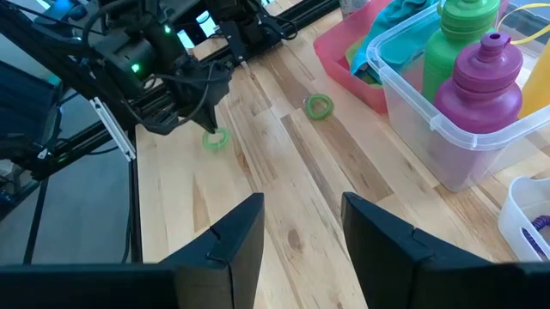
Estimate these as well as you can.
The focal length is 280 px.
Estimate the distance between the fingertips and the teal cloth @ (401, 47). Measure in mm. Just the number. 321
